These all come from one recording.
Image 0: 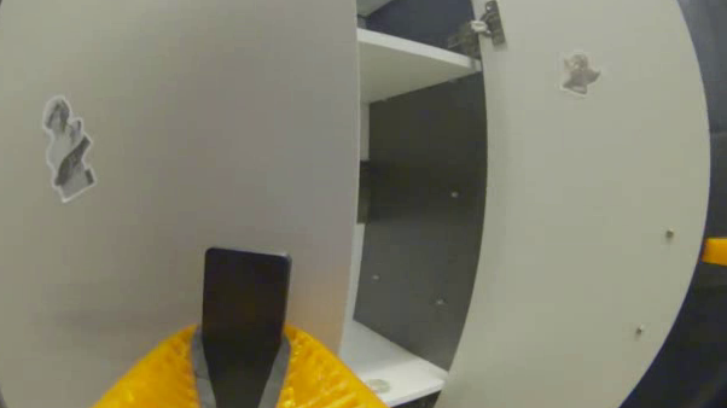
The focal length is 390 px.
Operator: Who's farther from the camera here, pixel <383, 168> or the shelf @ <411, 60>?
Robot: Pixel <383, 168>
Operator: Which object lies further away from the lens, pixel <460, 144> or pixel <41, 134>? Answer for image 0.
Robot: Pixel <460, 144>
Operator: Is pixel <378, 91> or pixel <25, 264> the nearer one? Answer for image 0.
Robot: Pixel <25, 264>
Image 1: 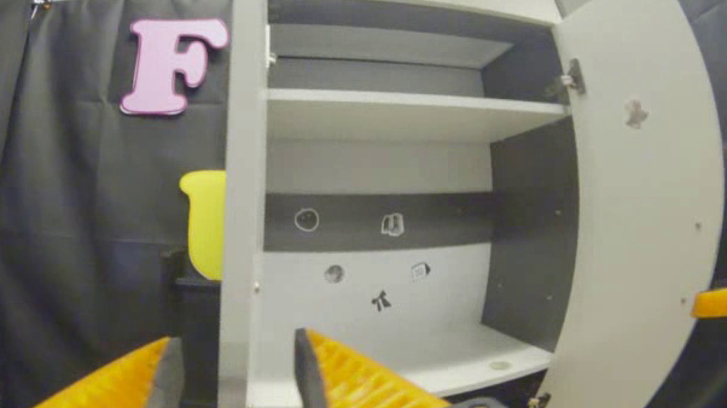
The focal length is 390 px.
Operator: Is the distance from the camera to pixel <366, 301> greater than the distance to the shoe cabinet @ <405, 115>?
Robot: Yes
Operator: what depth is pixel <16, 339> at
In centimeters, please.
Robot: 56.0 cm
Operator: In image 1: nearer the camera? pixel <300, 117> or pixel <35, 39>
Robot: Pixel <300, 117>
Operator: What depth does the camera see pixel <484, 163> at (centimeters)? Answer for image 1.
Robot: 76.9 cm
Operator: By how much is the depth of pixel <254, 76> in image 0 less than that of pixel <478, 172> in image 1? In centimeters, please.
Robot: 60.0 cm
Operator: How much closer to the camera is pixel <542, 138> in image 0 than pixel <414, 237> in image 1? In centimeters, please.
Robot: 36.6 cm
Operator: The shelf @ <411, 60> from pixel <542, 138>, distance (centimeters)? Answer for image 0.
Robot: 17.0 cm
